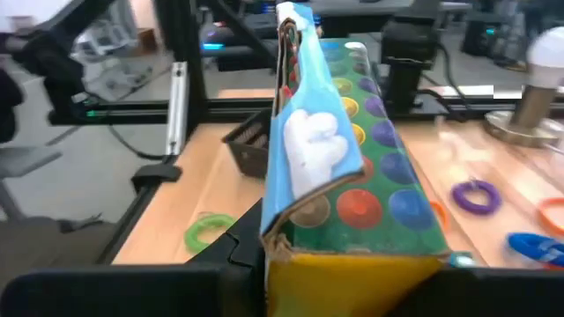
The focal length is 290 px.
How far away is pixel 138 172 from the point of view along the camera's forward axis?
1.200ft

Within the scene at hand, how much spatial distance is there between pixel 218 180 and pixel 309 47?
293 mm

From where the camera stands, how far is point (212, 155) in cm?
41.1

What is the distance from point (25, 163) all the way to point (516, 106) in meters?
0.842

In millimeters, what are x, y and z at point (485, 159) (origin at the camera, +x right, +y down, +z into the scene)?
(274, -1, 380)

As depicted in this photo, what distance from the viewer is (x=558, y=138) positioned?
39.8 centimetres

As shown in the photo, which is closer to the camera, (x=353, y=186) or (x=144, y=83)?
(x=353, y=186)

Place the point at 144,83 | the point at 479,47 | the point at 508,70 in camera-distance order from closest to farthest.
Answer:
the point at 144,83 → the point at 508,70 → the point at 479,47

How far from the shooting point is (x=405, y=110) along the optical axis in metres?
0.478

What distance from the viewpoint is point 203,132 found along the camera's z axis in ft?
1.548

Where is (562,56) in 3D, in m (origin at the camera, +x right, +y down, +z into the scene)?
(0.361, -0.133, 0.364)

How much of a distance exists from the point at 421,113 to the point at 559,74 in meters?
0.169

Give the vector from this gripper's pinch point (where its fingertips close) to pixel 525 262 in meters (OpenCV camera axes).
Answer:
(0.200, 0.069, 0.134)

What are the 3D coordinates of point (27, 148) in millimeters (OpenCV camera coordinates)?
(-515, -25, 575)

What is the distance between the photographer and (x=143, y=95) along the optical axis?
99.54 inches

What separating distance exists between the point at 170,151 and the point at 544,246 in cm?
43.0

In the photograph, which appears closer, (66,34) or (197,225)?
(197,225)

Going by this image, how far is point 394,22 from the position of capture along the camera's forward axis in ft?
1.448

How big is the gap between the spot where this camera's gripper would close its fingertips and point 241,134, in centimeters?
27.0

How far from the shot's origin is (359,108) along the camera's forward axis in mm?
75

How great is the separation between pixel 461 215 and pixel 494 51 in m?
4.354

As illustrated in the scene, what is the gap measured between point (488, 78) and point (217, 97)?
340.1 centimetres

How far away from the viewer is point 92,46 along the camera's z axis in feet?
8.694

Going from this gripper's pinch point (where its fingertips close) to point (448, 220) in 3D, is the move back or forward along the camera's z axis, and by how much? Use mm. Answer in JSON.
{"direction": "forward", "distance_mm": 179}

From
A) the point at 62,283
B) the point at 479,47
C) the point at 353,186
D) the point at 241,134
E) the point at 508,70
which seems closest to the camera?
the point at 62,283

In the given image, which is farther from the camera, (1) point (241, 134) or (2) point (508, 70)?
(2) point (508, 70)

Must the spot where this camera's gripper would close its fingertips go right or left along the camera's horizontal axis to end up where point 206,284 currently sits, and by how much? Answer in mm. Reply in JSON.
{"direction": "left", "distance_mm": 19}
